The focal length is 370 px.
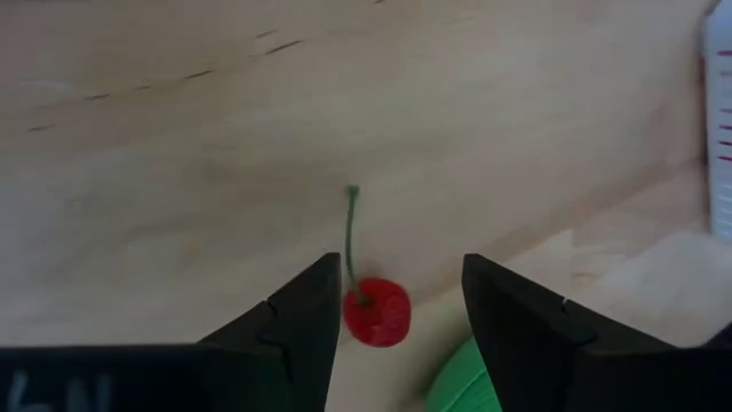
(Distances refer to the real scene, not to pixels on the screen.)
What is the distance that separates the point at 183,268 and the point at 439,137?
0.322 ft

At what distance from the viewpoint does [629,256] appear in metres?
0.235

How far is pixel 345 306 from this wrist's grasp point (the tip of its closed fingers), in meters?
0.036

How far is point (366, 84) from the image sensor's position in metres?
0.120

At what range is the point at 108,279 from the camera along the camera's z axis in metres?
0.103

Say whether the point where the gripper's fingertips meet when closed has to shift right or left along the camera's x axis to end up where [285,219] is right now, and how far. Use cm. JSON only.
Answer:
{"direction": "left", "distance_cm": 3.7}

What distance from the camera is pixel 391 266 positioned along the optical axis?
0.484ft

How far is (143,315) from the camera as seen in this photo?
110 millimetres

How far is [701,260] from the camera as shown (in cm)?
29.1

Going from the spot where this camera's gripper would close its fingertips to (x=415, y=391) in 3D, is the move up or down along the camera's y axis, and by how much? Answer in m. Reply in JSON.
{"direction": "down", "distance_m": 0.069}

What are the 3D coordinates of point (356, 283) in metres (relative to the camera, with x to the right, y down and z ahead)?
(-0.005, 0.028, 0.139)

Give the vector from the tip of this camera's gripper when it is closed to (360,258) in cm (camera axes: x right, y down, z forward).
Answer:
(-1.3, -0.1, 3.0)

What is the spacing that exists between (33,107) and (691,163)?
0.323 meters

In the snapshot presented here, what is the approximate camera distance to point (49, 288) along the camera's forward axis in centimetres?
9.7

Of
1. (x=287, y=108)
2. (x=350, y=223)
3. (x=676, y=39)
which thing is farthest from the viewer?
(x=676, y=39)

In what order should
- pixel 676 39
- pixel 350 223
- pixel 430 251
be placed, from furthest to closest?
pixel 676 39 → pixel 430 251 → pixel 350 223

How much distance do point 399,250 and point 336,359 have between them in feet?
0.169

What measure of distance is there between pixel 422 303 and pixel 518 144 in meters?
0.081

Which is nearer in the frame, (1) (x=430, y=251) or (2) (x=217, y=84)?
(2) (x=217, y=84)

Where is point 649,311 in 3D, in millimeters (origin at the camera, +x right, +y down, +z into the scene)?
(210, 77, 274)

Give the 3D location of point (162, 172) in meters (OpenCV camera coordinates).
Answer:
(-0.056, -0.010, 0.101)

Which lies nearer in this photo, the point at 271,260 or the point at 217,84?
the point at 217,84

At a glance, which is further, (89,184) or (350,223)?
(350,223)

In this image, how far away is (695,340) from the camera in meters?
0.339

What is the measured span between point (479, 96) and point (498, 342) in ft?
0.314

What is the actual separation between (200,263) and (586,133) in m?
0.179

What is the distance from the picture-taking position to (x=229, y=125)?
0.105 m
